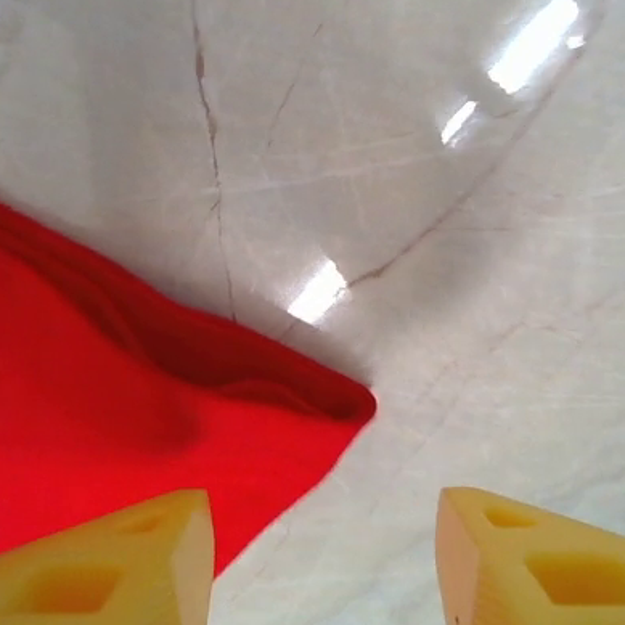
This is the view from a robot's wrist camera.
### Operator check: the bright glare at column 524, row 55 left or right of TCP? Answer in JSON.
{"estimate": "right"}

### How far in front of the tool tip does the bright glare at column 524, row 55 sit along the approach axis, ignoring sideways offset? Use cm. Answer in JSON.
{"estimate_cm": 2.3}

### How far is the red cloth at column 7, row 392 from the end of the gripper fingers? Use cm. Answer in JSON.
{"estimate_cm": 5.2}

